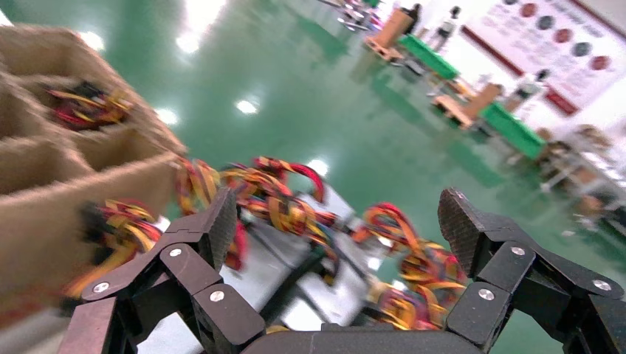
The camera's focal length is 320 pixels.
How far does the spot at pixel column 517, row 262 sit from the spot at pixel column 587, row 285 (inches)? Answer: About 0.7 in.
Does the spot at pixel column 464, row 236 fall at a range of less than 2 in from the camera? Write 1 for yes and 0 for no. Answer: 0
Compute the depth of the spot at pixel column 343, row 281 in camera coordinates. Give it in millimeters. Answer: About 324 mm.
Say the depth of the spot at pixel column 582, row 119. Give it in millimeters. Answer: About 3463 mm.
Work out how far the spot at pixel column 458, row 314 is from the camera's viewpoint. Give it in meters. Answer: About 0.073 m.
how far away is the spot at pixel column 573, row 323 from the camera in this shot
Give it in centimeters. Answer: About 8.8 cm.
